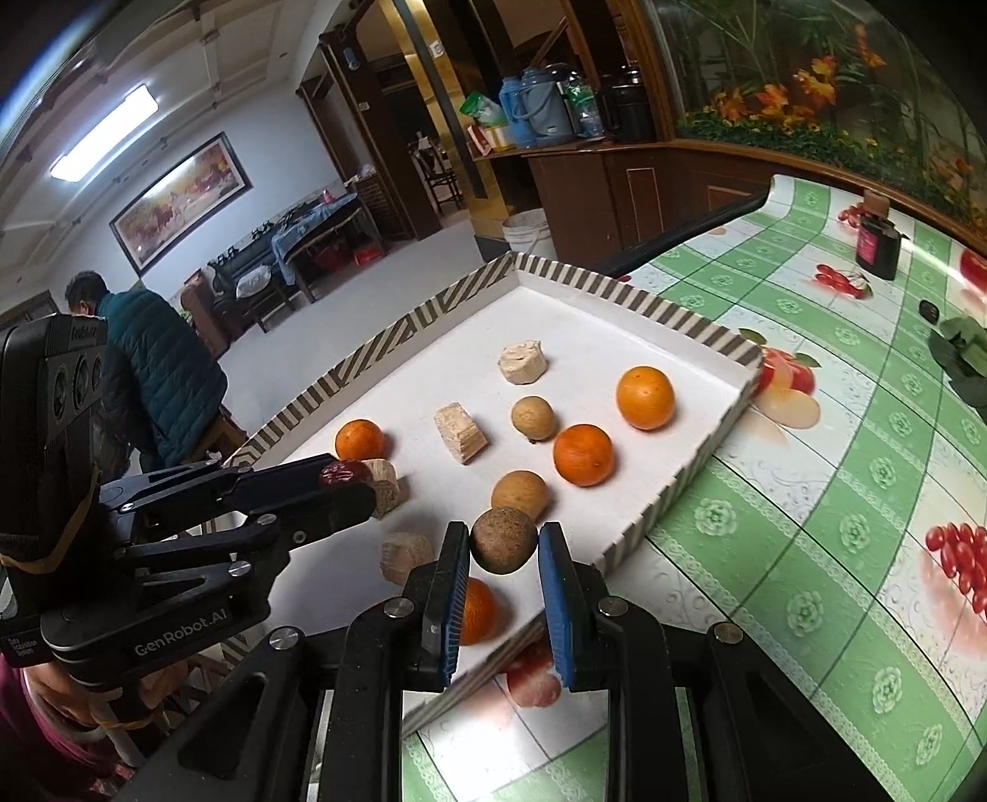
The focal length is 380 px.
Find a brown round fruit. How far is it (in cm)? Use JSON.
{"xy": [505, 535], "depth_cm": 11.5}
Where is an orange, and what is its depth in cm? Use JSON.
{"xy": [646, 396], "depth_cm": 18.3}
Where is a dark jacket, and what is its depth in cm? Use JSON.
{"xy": [186, 382], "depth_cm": 97.9}
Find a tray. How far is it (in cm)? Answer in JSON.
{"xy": [598, 327], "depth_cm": 26.4}
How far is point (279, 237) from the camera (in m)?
2.753
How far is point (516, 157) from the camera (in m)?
1.568
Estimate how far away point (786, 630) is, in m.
0.112
